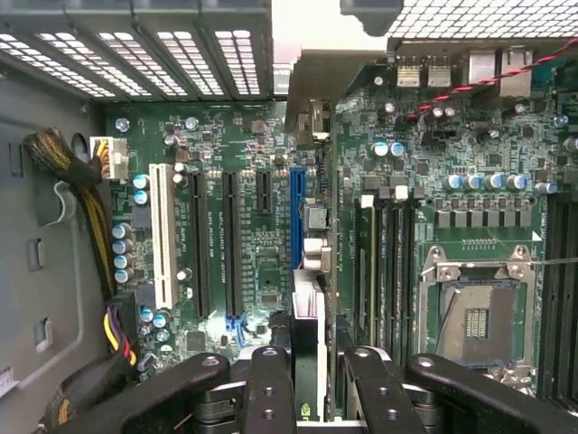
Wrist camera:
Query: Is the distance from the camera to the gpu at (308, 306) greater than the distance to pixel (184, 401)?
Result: yes
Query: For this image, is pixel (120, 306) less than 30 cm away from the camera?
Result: yes
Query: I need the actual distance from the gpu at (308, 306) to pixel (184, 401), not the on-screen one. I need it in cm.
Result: ~5.0 cm
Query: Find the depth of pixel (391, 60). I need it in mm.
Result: ~190 mm
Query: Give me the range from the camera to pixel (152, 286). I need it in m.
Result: ~0.218 m
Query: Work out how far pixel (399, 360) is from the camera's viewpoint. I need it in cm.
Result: ~22.9 cm
